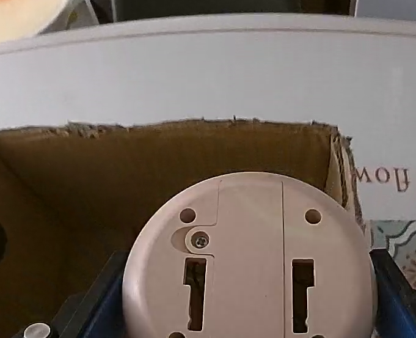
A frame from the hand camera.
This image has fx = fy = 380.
> Could you estimate how far the point at 54,86 is from the camera (cm)? Reply in plain English.
The point at 54,86 sits about 47.3 centimetres away.
> Of the point at 382,15 and the point at 106,123, is the latter farther from the camera?
No.
> Compared with the point at 200,70, is the point at 344,120 farther from the camera?
No.
> Going by depth from the camera, is the point at 373,290 the nearer one relative to the point at 180,148?
Yes.
